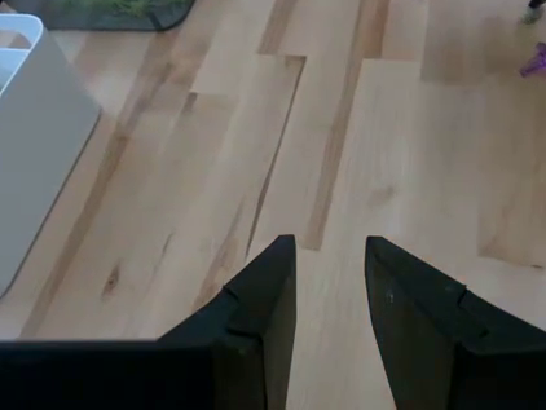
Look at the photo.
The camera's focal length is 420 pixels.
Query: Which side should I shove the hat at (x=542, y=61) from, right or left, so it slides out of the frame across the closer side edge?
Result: left
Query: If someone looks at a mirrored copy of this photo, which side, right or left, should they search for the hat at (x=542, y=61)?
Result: left
